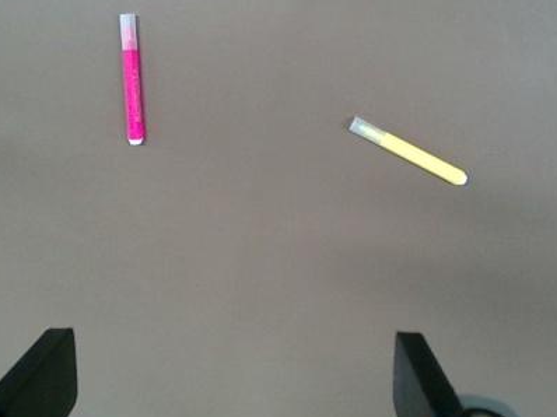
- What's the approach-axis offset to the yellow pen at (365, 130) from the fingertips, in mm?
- 396 millimetres.
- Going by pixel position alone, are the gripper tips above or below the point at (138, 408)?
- Above.
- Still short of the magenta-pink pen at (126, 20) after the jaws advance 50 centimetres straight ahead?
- No.
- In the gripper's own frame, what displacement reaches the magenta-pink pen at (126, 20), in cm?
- Left: 14 centimetres, up: 14 centimetres and forward: 39 centimetres.
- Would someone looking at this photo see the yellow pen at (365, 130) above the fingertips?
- Yes.
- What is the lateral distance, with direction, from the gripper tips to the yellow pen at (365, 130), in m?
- Right: 0.10 metres.
